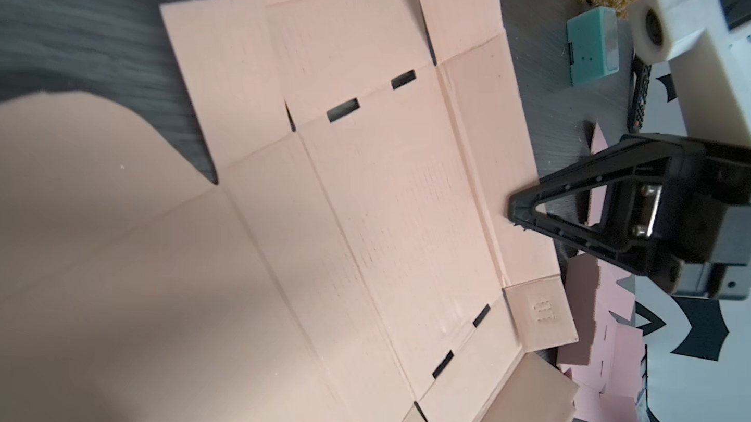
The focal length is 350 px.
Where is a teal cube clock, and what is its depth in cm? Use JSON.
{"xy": [593, 35], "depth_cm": 34.0}
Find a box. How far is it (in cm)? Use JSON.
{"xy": [97, 304], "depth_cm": 10.1}
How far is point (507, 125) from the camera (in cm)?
20.3
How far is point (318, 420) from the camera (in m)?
0.15
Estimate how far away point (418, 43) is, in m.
0.19
